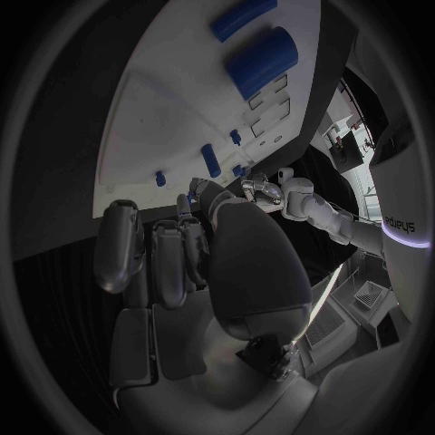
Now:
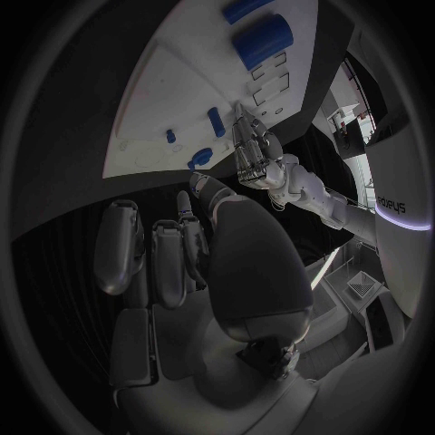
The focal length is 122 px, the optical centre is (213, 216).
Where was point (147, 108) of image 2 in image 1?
[128, 151]
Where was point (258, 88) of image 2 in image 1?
[257, 118]
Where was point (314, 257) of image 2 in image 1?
[318, 277]
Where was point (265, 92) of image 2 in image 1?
[264, 122]
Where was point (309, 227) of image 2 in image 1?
[311, 247]
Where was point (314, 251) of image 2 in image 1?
[318, 270]
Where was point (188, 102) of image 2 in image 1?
[177, 141]
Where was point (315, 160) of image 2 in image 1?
[314, 179]
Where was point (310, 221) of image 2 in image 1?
[312, 240]
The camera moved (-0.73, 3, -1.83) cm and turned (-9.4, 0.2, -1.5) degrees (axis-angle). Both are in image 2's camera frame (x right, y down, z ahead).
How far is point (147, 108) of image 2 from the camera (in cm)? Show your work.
In image 1: (128, 151)
Lens distortion: too large to triangulate
Depth by eye ≈ 10.5 cm
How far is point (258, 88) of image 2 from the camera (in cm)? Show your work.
In image 1: (257, 118)
Lens distortion: too large to triangulate
Depth by eye ≈ 14.0 cm
